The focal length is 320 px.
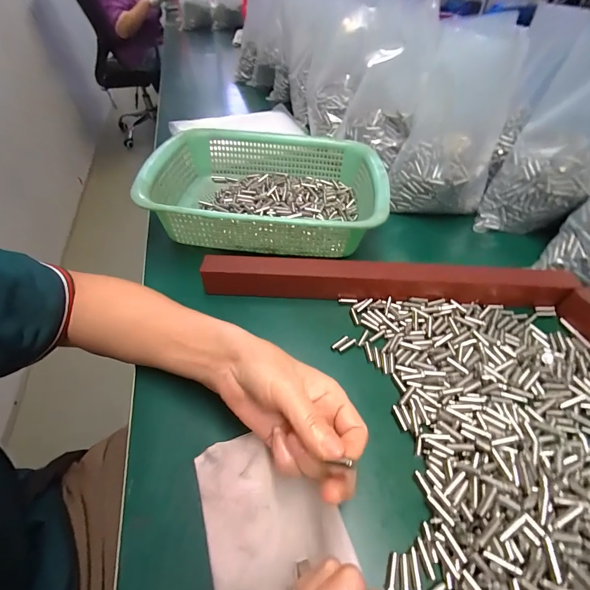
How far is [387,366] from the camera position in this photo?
302mm

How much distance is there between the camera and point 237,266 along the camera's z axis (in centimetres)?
33.8

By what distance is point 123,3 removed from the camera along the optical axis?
5.075ft

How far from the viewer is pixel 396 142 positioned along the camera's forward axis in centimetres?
47.6

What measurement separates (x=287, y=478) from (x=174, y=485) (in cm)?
8.3

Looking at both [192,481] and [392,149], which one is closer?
[192,481]

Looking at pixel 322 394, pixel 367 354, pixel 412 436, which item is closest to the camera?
pixel 322 394

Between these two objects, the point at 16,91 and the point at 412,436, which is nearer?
the point at 412,436

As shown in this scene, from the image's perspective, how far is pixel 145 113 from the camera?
7.241 feet

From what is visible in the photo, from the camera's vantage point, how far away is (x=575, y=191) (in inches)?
14.34

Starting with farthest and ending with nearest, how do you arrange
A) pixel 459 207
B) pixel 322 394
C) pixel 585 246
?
pixel 459 207, pixel 585 246, pixel 322 394

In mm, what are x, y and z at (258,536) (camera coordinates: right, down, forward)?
(-25, 162, 219)

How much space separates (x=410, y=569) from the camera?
0.689ft

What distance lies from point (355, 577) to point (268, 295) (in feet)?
0.834

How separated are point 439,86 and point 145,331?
493 millimetres

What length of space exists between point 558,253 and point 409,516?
34.5cm

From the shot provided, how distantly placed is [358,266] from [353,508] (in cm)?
21.5

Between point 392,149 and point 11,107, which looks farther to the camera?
point 11,107

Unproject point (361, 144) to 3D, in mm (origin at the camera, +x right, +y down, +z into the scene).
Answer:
(100, -227, 466)

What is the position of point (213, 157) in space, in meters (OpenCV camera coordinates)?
(-0.129, -0.218, 0.491)

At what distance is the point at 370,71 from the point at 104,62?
2111mm

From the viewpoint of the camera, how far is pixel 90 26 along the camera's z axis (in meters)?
1.564

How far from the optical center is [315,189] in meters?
0.449
